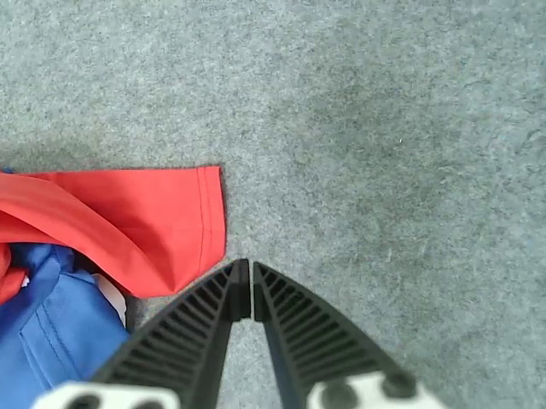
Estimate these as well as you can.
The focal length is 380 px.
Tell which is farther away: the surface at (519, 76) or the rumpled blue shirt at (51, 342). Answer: the surface at (519, 76)
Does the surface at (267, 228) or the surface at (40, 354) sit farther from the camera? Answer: the surface at (267, 228)
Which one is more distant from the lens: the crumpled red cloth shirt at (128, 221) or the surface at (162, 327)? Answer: the crumpled red cloth shirt at (128, 221)
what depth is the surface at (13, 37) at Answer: about 349mm
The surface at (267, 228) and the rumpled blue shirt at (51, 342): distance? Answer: about 163mm
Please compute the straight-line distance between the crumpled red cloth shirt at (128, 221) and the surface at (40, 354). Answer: about 108mm
